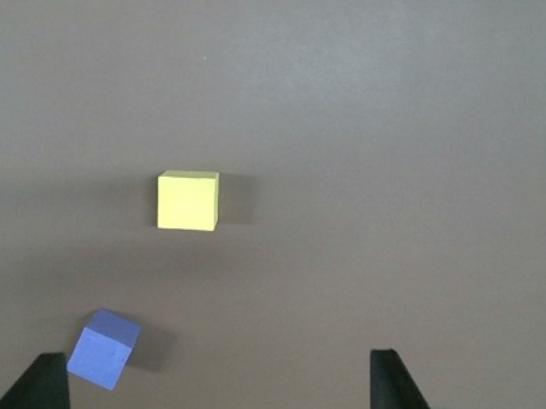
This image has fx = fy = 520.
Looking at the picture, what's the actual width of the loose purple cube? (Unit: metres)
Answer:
0.061 meters
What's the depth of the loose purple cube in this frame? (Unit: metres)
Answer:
0.590 meters
